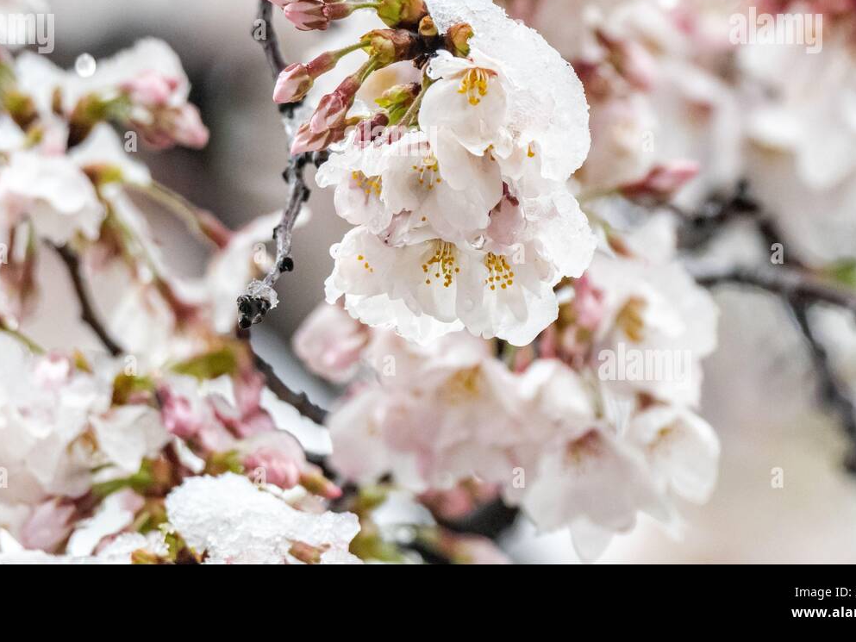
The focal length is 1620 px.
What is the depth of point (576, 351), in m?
0.414
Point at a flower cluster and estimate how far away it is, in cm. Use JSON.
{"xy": [449, 161], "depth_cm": 30.7}
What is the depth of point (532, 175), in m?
0.310
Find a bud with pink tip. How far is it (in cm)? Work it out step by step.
Position in the image: (662, 180)
Edge pixels: (625, 195), (697, 165)
Size in pixels = √((697 - 625)² + (195 - 165)²) = 78 px
True size ≈ 2.1 cm
Distance = focal length × true size / size in pixels = 1620 × 2.1 / 78 = 43.6 cm
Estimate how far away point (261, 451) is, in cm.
40.3
